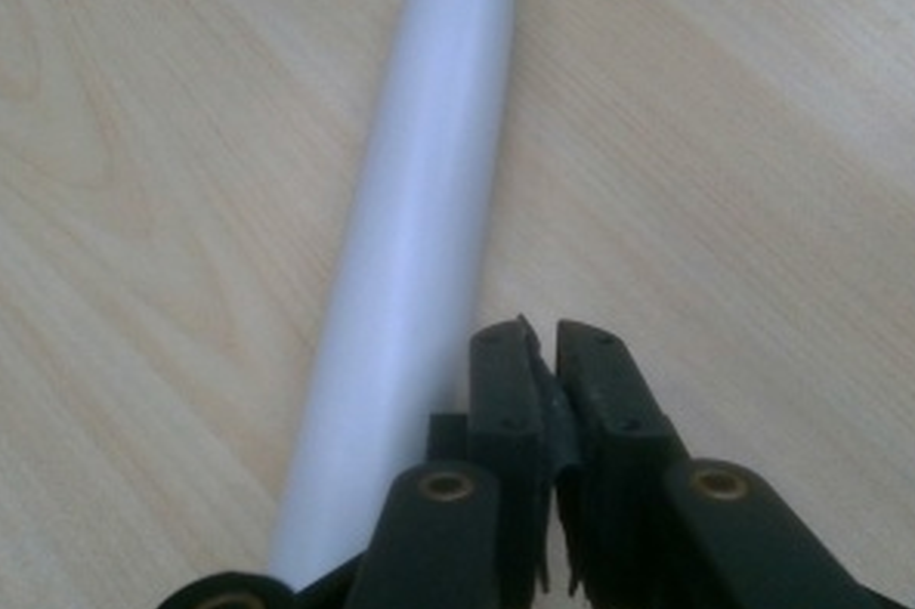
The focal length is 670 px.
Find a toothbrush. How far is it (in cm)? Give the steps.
Pixel: (421, 239)
Opposite edges: (342, 259), (474, 290)
Apparent size = sqrt((474 - 342)**2 + (290 - 259)**2) = 136 px
Physical size ~ 2.6 cm
Distance = focal length * physical size / apparent size = 670 * 2.6 / 136 = 12.8 cm
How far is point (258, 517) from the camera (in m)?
0.120
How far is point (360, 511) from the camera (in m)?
0.092
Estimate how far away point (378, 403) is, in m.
0.096
